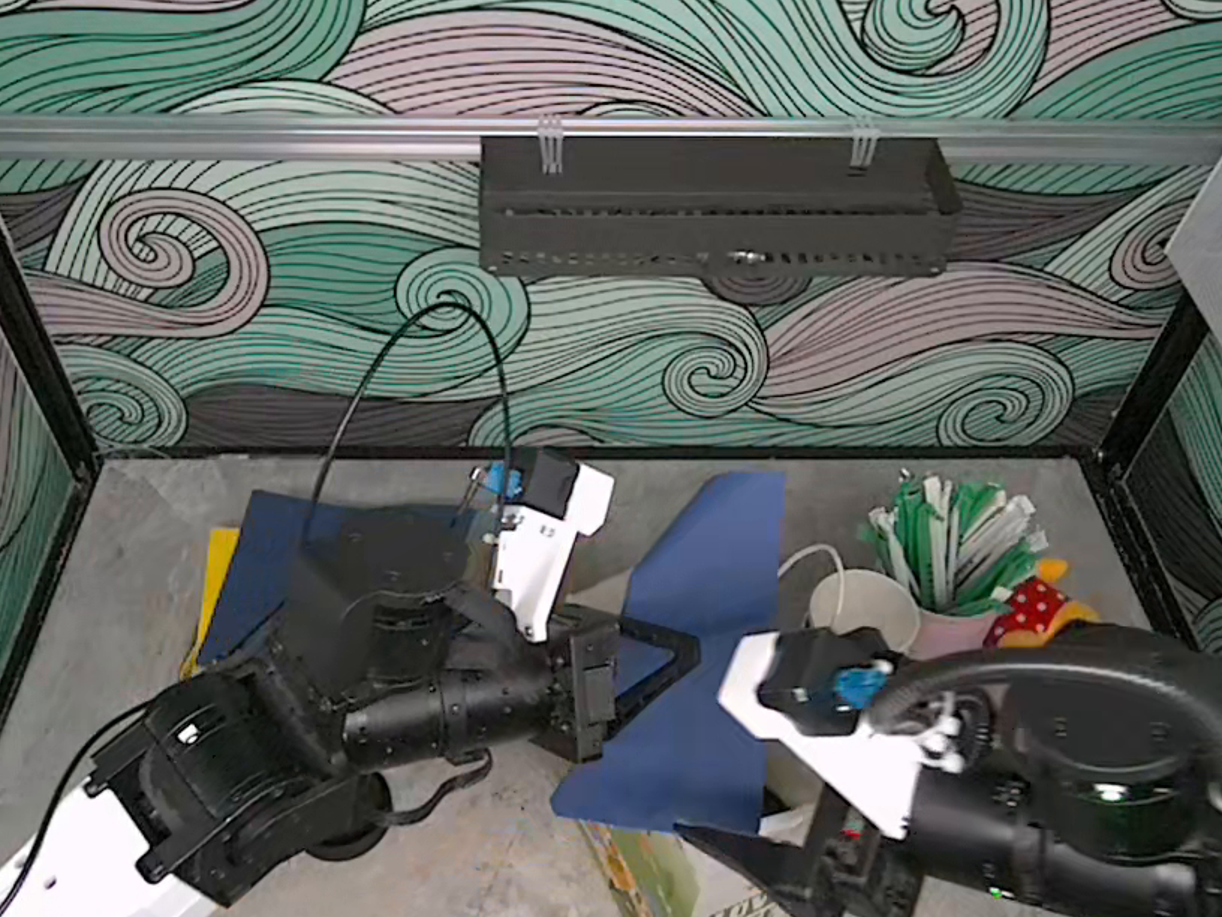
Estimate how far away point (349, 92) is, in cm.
95.4
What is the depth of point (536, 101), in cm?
96.6
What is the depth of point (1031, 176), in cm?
101.9
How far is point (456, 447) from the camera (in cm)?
126.7
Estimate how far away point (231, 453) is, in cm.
127.1
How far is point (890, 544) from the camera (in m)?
0.909
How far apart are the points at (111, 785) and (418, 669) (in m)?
0.130
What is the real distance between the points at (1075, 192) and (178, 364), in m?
0.922
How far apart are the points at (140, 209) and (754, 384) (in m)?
0.661
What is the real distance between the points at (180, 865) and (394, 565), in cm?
14.0
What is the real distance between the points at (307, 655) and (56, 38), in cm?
74.2
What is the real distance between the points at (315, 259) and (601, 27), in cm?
36.6
